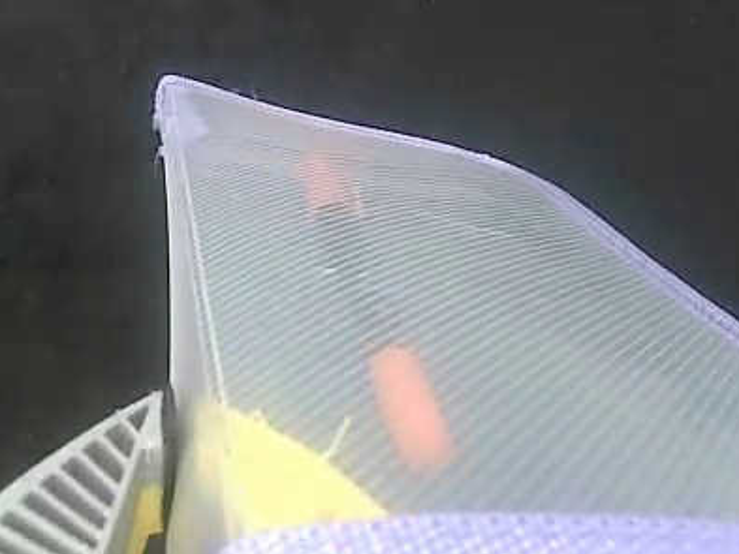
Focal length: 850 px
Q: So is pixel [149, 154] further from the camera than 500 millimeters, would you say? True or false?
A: False
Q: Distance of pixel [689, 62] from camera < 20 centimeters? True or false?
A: False
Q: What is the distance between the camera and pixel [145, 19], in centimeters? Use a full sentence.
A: Along the camera's viewing axis, pixel [145, 19] is 27 centimeters out.
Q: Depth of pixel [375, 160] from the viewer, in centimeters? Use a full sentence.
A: The z-distance from the camera to pixel [375, 160] is 28 centimeters.
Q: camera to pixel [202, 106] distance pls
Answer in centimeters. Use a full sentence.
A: The estimated depth of pixel [202, 106] from the camera is 27 centimeters.
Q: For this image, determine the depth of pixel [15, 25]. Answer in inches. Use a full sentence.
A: Pixel [15, 25] sits 10 inches from the camera.
